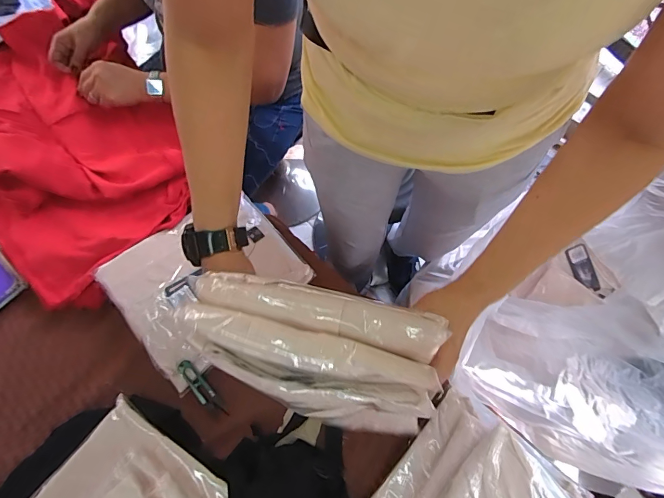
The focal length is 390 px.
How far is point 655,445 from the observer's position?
588 mm

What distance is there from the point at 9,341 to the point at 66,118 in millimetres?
390

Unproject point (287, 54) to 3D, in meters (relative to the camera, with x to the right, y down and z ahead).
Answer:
(-0.083, -0.369, 0.718)

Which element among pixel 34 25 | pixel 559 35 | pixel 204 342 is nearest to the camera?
pixel 559 35

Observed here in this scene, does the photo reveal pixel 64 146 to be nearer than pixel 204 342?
No

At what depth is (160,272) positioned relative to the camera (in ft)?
1.991

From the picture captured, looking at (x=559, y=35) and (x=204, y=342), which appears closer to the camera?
(x=559, y=35)

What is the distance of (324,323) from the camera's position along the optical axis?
1.033 ft

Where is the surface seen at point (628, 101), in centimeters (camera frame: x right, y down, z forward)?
(24.5, -12.3, 30.8)

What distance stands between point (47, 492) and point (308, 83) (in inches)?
23.30

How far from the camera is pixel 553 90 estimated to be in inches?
16.01

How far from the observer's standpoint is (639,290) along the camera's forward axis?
23.64 inches

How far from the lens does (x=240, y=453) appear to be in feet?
1.826

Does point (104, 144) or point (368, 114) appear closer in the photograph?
point (368, 114)

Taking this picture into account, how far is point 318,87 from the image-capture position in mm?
491

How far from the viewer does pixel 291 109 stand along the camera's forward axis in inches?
34.97

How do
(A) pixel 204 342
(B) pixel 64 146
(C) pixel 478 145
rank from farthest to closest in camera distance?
(B) pixel 64 146
(C) pixel 478 145
(A) pixel 204 342

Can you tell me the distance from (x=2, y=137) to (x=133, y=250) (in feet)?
0.910

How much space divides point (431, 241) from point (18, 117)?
30.19 inches

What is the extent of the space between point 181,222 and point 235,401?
29.8cm

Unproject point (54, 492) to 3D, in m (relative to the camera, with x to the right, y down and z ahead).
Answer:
(-0.326, 0.285, 0.471)

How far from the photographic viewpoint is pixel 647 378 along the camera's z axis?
68.2cm

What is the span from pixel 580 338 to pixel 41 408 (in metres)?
0.908
